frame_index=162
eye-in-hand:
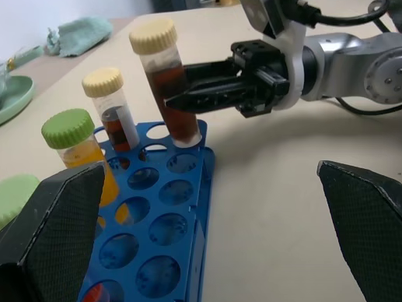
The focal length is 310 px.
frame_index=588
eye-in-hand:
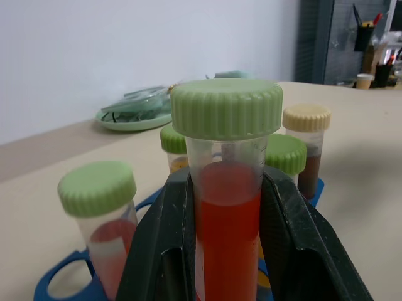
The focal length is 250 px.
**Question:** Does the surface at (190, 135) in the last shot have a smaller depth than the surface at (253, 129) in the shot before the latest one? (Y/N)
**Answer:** Y

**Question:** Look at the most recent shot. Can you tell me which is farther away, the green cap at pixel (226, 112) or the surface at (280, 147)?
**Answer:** surface at (280, 147)

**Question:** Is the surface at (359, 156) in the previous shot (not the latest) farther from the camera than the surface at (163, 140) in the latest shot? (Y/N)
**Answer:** Y

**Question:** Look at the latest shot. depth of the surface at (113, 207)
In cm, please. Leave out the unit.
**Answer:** 11.4

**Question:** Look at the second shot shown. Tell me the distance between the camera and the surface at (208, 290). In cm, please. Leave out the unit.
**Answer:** 9.3

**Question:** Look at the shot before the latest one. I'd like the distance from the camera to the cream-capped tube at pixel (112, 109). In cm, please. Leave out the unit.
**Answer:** 26.3

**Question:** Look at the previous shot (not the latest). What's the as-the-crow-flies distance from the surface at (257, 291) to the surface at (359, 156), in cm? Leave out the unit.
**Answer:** 16.4

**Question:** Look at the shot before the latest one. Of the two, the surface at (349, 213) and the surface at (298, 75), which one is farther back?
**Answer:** surface at (298, 75)

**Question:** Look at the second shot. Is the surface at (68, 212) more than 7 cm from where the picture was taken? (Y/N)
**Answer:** Y

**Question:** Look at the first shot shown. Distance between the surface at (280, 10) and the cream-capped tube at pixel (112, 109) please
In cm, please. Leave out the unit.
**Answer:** 15.7

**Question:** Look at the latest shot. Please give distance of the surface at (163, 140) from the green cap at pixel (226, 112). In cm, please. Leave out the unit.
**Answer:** 10.8

